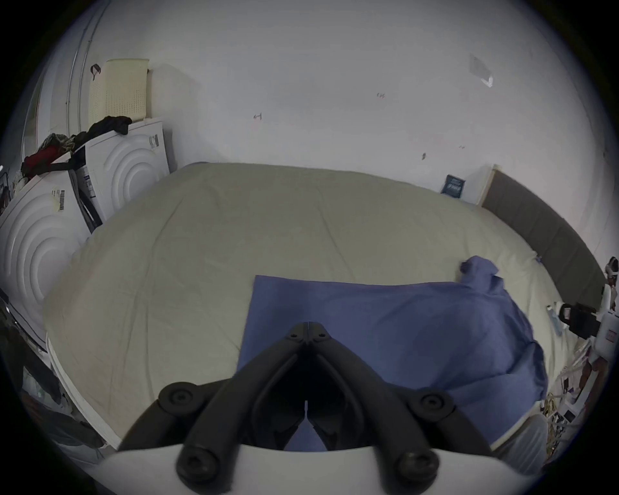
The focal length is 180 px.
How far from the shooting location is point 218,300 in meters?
0.261

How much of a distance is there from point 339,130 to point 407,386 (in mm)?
1049

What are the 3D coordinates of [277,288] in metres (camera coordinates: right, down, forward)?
(-0.053, 0.066, 0.290)

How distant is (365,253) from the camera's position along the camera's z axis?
0.378 metres

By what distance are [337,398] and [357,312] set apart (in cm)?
21.5

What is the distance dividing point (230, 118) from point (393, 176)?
1007 millimetres

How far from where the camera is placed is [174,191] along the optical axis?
1.810ft

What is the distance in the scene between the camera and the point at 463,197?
3.200ft

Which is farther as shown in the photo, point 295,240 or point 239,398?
point 295,240

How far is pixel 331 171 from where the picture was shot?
85.0 centimetres

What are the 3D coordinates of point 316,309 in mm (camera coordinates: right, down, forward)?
(9, 93, 267)

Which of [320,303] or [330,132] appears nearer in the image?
[320,303]

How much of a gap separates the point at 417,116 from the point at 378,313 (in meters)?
1.072

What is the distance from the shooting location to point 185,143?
2.861 ft

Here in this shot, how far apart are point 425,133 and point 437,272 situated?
91.3cm

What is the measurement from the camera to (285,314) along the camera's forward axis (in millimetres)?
257

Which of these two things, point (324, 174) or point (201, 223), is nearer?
point (201, 223)

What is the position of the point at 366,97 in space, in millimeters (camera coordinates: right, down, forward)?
(293, -782, 707)

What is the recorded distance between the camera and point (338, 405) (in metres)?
0.064

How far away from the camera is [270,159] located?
95.7 centimetres

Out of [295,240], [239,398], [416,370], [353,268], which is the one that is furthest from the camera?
[295,240]

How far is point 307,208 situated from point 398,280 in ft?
1.008

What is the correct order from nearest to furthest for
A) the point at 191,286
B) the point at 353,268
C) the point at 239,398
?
the point at 239,398 → the point at 191,286 → the point at 353,268
